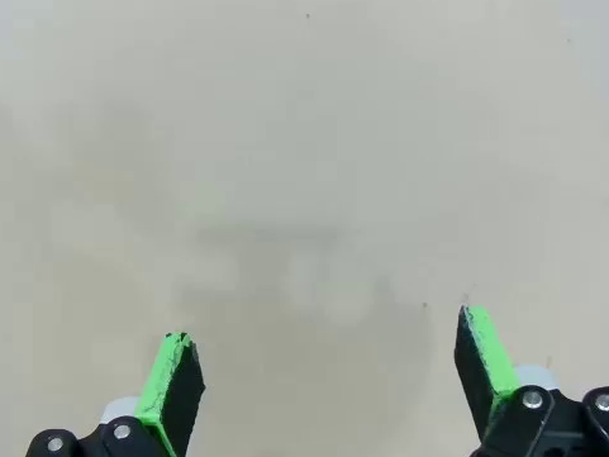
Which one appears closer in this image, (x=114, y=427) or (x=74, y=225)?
(x=114, y=427)

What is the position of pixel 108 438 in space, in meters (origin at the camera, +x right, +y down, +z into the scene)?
(-0.040, 0.045, 0.084)

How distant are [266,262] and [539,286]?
6.67 inches

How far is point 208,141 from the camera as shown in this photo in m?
0.263

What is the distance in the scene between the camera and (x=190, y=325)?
0.247 meters

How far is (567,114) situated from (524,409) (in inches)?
10.54

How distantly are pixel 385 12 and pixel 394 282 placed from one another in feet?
0.576

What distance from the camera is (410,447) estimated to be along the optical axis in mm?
244

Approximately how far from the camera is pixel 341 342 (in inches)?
9.87

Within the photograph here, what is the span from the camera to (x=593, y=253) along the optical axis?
26.8 cm

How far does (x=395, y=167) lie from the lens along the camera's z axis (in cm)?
26.7

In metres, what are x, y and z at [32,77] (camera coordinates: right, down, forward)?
(-0.183, -0.102, 0.263)

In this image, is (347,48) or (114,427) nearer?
(114,427)

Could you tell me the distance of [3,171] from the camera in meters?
0.252

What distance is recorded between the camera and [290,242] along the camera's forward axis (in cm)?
25.7

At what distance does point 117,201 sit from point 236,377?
0.122 metres

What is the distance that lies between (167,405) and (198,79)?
0.219 metres

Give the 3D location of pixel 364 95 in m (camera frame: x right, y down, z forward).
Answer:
(0.037, -0.081, 0.272)

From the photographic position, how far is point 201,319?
24.8cm

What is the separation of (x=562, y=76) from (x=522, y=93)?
0.043 metres
